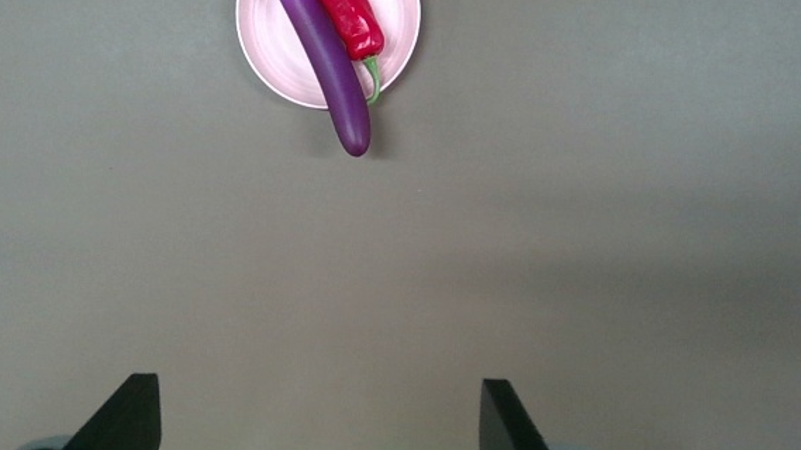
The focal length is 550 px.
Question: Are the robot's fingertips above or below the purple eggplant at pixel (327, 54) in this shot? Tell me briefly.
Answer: The robot's fingertips appear below the purple eggplant at pixel (327, 54) in the shot.

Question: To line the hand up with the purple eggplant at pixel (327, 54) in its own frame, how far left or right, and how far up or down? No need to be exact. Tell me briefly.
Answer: It's 1 inch to the left and 7 inches up.

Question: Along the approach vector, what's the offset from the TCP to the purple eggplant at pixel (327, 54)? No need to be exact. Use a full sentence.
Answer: Only counting the approach direction, the purple eggplant at pixel (327, 54) is forward of the fingertip plane by 16 inches.

